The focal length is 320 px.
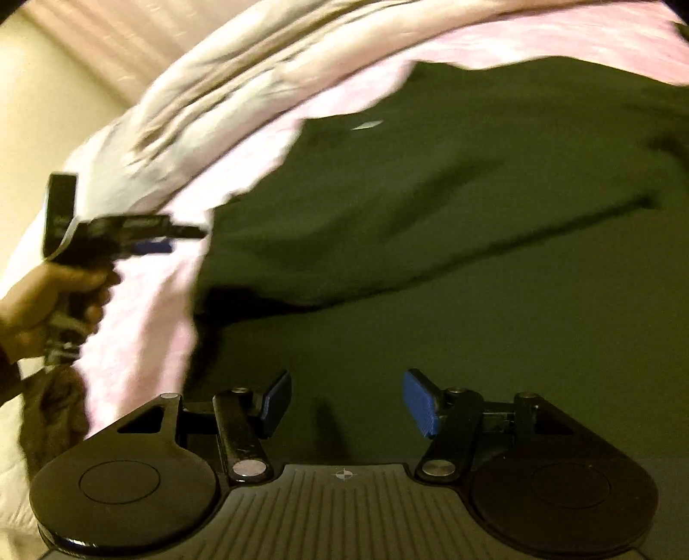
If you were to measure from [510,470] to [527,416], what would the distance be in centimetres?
2.7

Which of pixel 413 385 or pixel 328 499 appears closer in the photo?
pixel 328 499

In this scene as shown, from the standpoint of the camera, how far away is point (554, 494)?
0.135 feet

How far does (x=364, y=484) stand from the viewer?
2.10 inches

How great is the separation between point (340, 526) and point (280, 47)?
616mm

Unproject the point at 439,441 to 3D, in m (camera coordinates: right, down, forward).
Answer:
(0.023, 0.034, 0.066)

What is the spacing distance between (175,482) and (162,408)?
0.04m

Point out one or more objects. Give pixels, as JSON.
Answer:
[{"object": "shirt", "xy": [452, 237]}, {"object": "cream wall", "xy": [43, 108]}]

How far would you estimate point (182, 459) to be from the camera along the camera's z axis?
0.182ft

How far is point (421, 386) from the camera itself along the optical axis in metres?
0.11

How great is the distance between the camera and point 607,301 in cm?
12.4

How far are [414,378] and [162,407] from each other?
0.09 meters

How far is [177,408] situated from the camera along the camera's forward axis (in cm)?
7.9

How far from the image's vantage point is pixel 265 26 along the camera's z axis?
0.40 m

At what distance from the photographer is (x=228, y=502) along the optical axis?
0.05 metres

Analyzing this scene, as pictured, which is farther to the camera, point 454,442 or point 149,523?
point 454,442

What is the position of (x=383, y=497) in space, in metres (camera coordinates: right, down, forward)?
(0.008, 0.036, 0.049)

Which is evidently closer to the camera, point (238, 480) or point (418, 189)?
point (238, 480)
